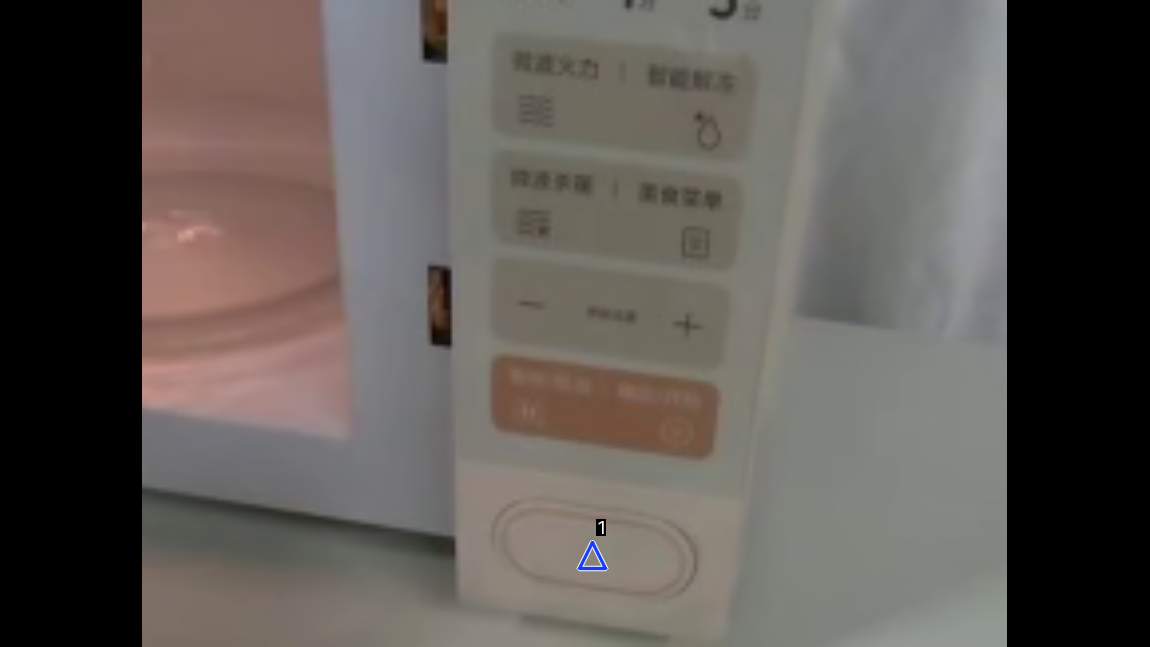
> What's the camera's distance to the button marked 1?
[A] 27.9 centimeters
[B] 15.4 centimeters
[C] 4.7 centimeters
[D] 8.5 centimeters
A
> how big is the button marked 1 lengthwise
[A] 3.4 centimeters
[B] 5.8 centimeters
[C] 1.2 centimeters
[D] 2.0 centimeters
B
